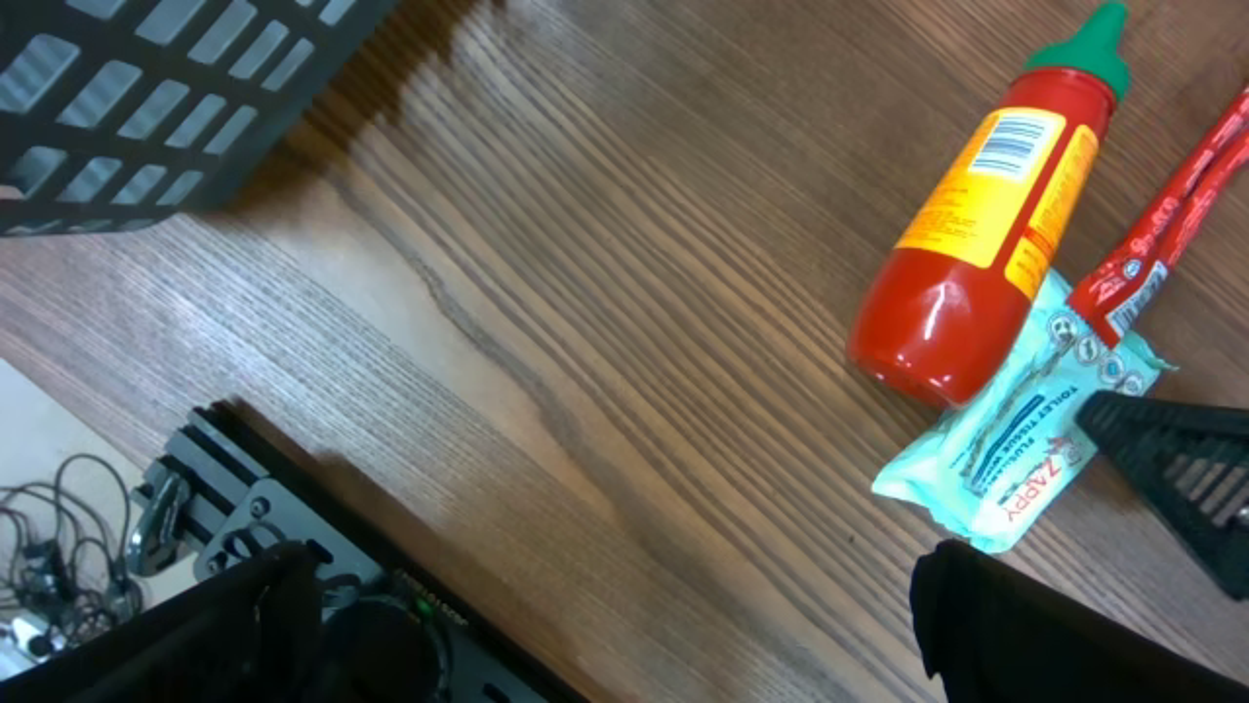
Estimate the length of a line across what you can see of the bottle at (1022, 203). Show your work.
Actual size ≈ 4.9 cm
Edge pixels: (952, 168), (1064, 224)
Size in the image = √((1064 - 952)² + (224 - 168)²) = 125 px
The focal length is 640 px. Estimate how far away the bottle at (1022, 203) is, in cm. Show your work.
Depth = focal length · actual size / size in the image = 640 · 4.9 / 125 = 25.1 cm
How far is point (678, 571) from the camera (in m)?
0.32
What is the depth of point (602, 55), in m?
0.30
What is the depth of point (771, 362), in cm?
31.1
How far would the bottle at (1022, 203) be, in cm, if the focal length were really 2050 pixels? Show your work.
Depth = focal length · actual size / size in the image = 2050 · 4.9 / 125 = 80.4 cm
